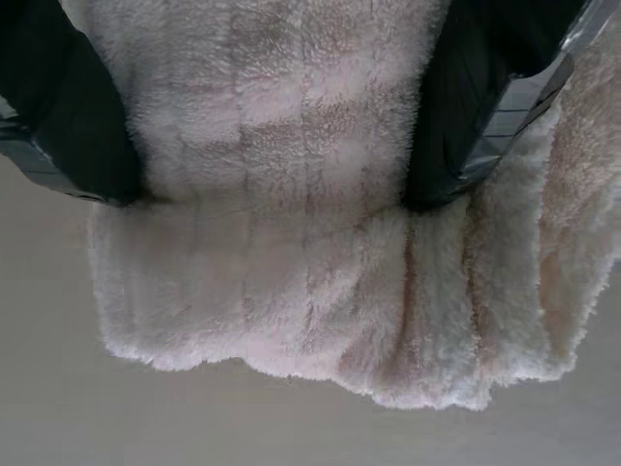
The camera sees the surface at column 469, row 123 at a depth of 6.5 centimetres.
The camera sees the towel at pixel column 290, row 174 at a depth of 8.3 centimetres.
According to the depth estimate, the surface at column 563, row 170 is 8.0 centimetres from the camera.
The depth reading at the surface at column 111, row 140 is 8.1 centimetres.
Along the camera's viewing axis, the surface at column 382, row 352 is 8.8 centimetres out.
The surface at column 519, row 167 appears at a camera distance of 7.8 centimetres.
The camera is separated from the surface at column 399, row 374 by 8.6 centimetres.
